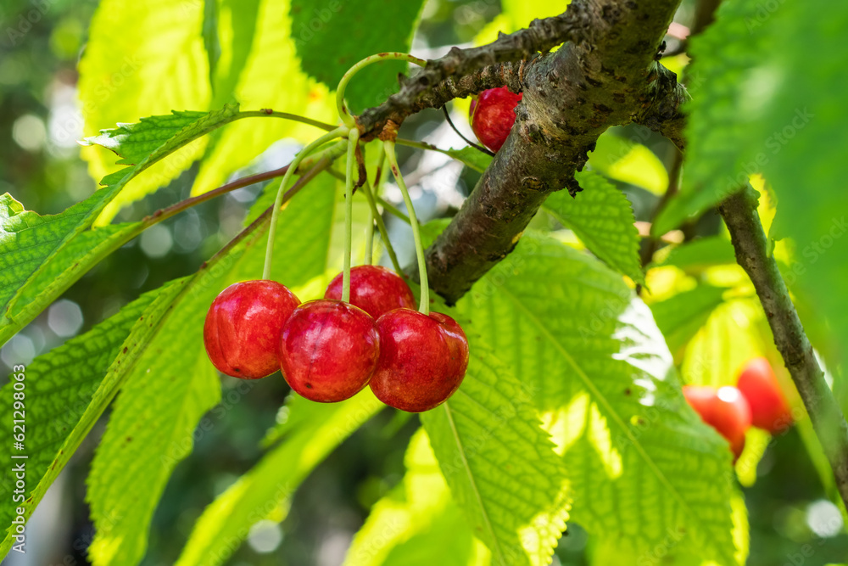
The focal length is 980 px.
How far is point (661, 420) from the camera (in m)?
0.267
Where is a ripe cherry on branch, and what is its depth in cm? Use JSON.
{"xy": [328, 350], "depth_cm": 19.6}
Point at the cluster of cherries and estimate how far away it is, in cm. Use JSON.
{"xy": [338, 339], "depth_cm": 19.6}
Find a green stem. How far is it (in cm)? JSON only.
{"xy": [415, 226], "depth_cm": 21.5}
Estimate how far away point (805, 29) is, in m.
0.114
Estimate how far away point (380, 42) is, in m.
0.266
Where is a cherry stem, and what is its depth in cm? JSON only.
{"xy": [348, 210], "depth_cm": 20.2}
